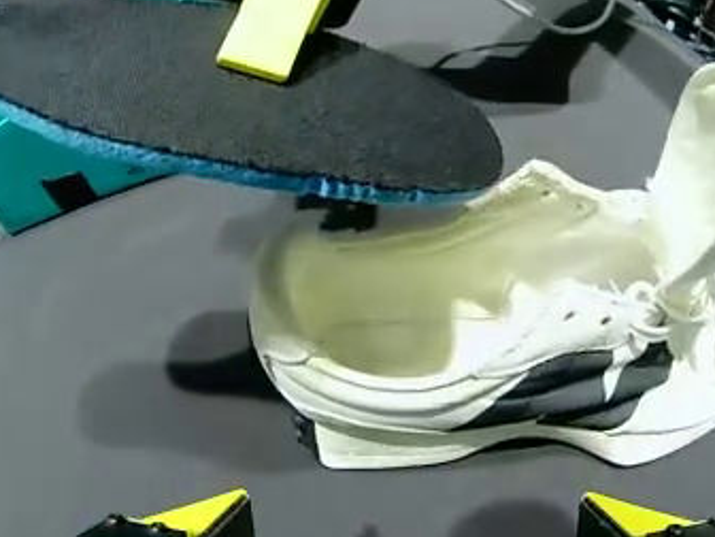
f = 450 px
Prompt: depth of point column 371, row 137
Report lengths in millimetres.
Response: 114 mm.

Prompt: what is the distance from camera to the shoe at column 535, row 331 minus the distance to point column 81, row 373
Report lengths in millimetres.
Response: -162 mm.

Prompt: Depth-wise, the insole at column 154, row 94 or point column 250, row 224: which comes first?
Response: The insole at column 154, row 94.

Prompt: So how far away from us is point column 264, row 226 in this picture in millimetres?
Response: 339 mm.

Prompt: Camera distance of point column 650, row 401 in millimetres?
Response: 160 mm.

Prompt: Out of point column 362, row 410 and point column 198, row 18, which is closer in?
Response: Point column 198, row 18.

